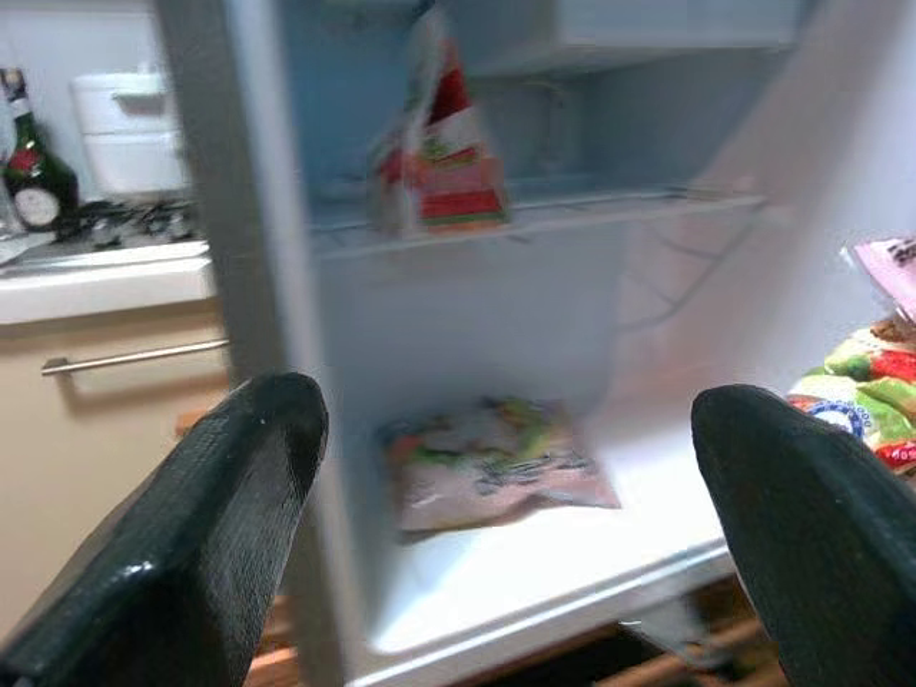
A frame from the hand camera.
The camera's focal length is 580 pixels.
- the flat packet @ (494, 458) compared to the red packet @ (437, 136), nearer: the red packet
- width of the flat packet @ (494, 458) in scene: 5.8 inches
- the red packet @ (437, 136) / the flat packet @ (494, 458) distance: 8.6 inches
